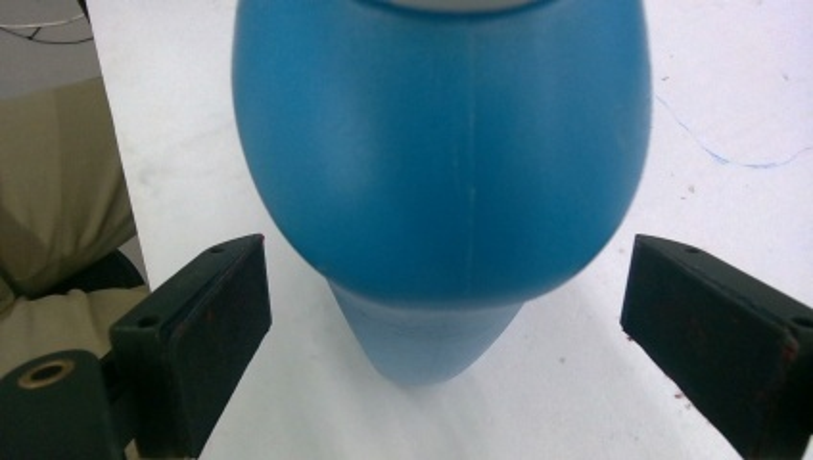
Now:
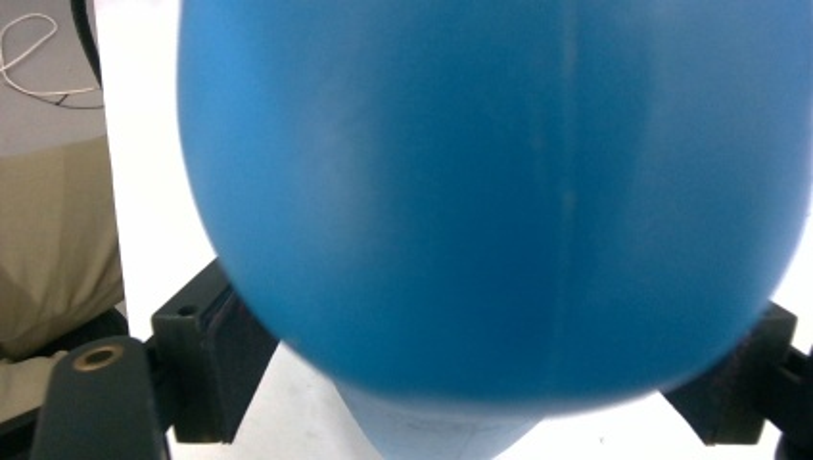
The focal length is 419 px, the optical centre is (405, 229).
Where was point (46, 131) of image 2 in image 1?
[23, 68]
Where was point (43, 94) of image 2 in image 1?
[13, 27]
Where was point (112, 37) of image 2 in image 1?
out of view
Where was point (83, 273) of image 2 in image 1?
[87, 216]
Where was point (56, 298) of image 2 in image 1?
[63, 240]
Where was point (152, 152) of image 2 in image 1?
[151, 99]
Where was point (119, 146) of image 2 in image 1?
[118, 93]
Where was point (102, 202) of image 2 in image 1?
[99, 146]
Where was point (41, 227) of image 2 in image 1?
[41, 171]
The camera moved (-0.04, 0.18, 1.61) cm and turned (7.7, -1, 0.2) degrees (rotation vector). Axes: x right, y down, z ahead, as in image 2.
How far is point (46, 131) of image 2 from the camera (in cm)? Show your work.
Match in image 1: (23, 68)
Lens distortion: small
Corrected for the turn = (23, 68) rotated by (-7.7, 1, -0.2) degrees = (51, 133)
Parallax in x = 51 - 46 = 5 px, too small to triangulate
Depth ≈ 118.7 cm
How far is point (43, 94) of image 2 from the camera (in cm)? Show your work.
Match in image 1: (13, 27)
Lens distortion: small
Corrected for the turn = (13, 27) rotated by (-7.7, 1, -0.2) degrees = (46, 96)
Parallax in x = 46 - 43 = 3 px, too small to triangulate
Depth ≈ 126.1 cm
